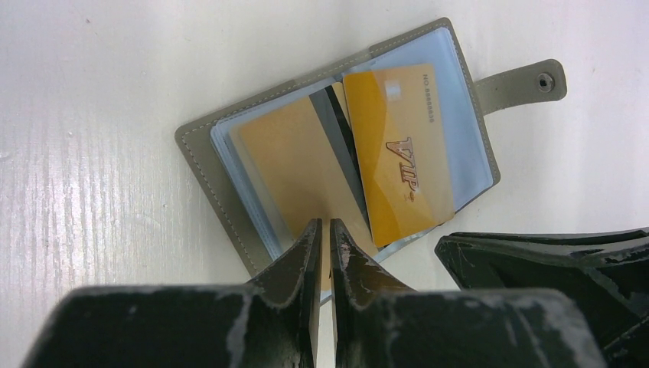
How big is the orange-gold card seen at (392,103) along its longest side?

Maybe 3.4 inches.

Length of the straight line joining the orange-gold card seen at (392,103) and the grey folding wallet seen at (533,83)?

The distance is about 3.0 inches.

Quick one: depth of the orange-gold card seen at (392,103)?

Close to 6.5 inches.

